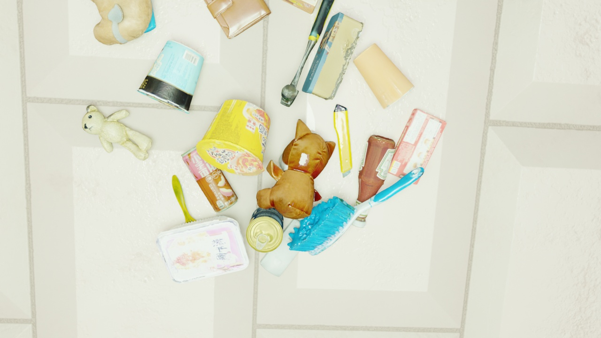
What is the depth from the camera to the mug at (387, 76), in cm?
90.2
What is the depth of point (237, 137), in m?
0.81
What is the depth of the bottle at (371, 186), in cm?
94.3
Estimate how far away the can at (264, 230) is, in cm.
91.8
